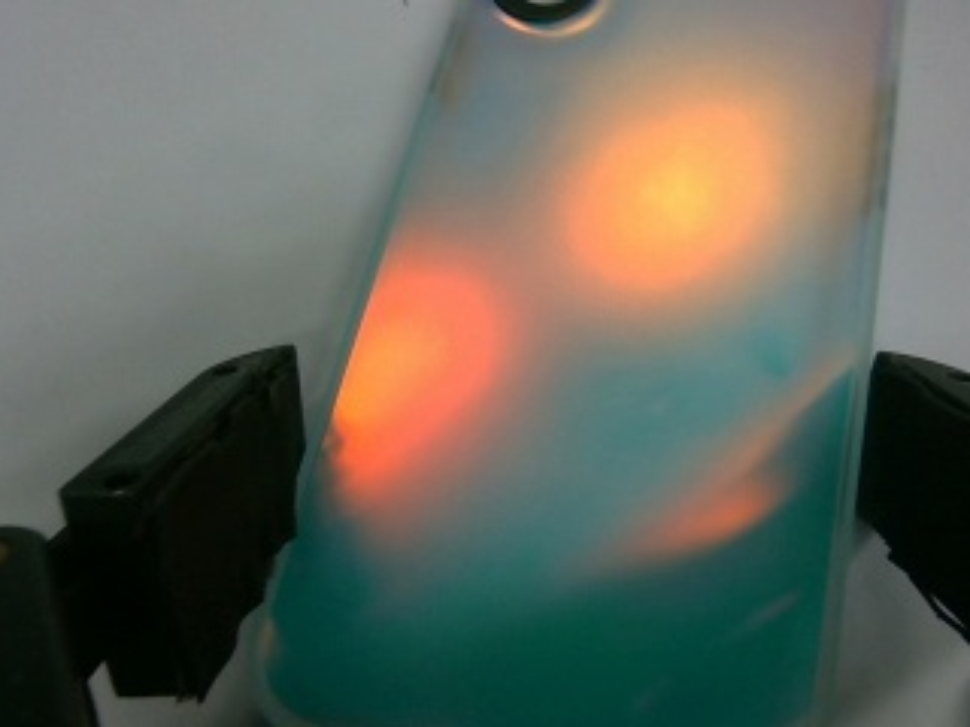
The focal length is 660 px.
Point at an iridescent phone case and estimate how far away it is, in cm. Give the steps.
Position in the image: (574, 492)
Endpoints: (355, 339), (859, 388)
Size in pixels = √((859 − 355)² + (388 − 339)²) = 506 px
True size ≈ 6.9 cm
Depth = focal length × true size ÷ size in pixels = 660 × 6.9 ÷ 506 = 9.0 cm
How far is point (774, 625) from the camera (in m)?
0.08
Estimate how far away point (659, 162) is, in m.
0.10
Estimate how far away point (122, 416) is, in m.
0.10
